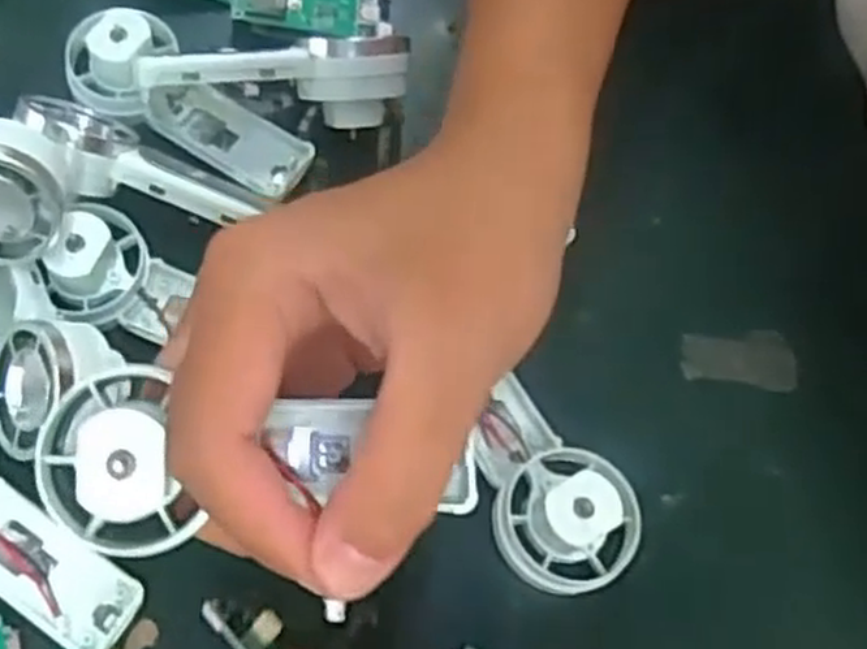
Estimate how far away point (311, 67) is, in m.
0.325
